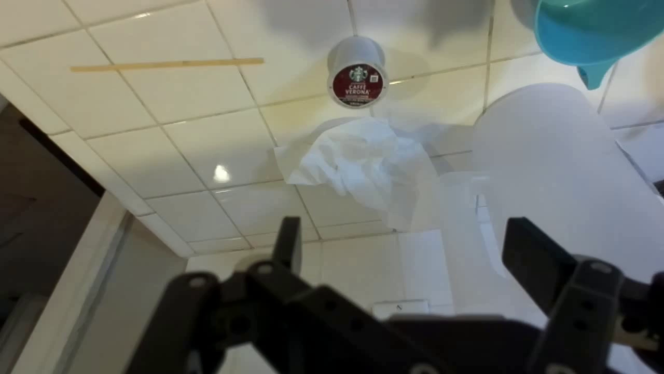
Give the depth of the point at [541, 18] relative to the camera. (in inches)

approx. 11.4 inches

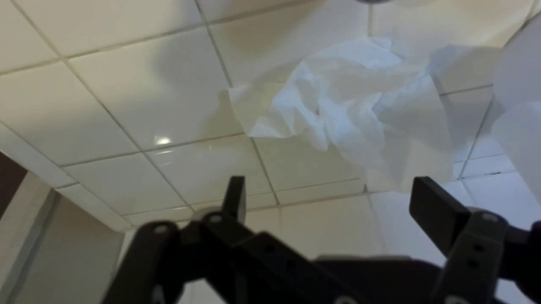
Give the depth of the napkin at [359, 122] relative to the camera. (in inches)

approx. 10.0 inches

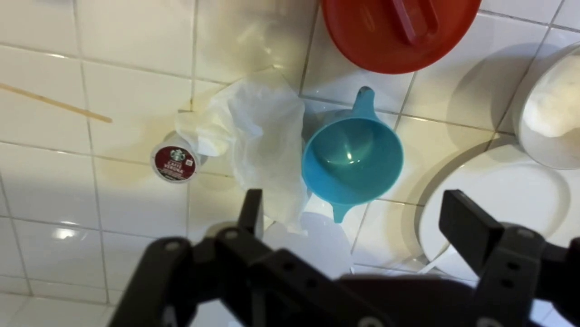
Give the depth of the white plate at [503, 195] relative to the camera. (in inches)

approx. 15.8 inches

